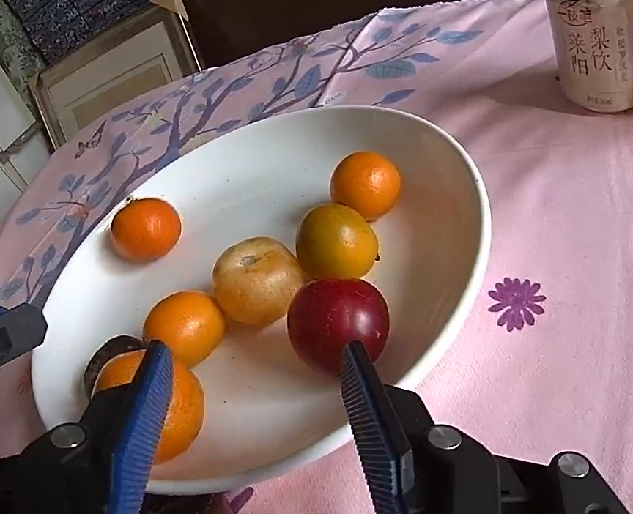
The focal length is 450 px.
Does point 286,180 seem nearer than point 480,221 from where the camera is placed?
No

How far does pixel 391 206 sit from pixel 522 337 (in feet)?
0.317

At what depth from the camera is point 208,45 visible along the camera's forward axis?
108.6 centimetres

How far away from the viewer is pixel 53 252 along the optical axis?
1.232 ft

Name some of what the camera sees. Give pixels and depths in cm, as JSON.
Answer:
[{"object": "white plate", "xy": [461, 171], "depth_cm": 20.4}]

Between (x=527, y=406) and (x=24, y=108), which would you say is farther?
(x=24, y=108)

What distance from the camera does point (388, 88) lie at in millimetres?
341

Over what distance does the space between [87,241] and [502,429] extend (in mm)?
275

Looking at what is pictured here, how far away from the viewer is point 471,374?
0.167 m

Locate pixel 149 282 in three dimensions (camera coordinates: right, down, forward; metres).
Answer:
(-0.106, 0.017, 0.275)

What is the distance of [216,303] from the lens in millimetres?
206

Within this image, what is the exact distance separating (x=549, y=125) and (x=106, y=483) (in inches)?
11.16

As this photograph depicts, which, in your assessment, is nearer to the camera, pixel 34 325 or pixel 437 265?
pixel 34 325

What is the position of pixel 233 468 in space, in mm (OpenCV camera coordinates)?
(-28, 77, 148)

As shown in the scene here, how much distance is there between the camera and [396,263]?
21.5 centimetres

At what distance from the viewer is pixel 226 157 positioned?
0.317m

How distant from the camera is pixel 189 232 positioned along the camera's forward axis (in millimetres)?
298

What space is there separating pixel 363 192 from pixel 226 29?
1.031 m
